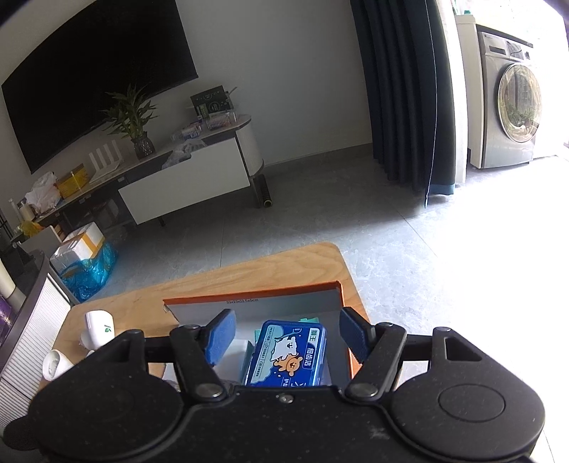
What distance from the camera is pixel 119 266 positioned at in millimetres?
1161

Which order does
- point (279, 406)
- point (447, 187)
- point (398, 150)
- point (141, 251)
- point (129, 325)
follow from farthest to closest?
point (141, 251), point (398, 150), point (447, 187), point (129, 325), point (279, 406)

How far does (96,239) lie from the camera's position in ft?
3.55

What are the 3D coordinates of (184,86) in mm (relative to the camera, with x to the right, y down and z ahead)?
(-513, -821, 1086)

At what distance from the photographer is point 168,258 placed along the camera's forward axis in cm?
111.1

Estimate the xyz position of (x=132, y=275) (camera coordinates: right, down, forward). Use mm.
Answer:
(-707, 120, 1075)

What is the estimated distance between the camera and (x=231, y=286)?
360mm

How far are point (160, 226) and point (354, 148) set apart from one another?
3.856ft

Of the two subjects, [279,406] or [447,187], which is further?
[447,187]

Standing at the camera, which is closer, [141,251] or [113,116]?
[113,116]

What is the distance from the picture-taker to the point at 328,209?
110.6cm

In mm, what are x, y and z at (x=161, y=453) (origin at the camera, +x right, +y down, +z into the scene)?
(-24, 38, 35)

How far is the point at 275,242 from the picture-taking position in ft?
3.35

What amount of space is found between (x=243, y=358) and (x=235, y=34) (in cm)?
135.9

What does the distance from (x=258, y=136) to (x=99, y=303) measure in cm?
119.0

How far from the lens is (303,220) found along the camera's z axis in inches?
43.07

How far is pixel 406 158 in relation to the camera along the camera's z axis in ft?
3.33

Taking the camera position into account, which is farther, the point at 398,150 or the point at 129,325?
the point at 398,150

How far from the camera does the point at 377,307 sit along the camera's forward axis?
2.282 feet

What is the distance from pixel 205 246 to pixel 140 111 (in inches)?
28.53

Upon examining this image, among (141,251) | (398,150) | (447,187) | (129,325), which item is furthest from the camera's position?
(141,251)

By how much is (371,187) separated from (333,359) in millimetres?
1081

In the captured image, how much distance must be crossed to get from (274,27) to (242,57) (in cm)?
22.6
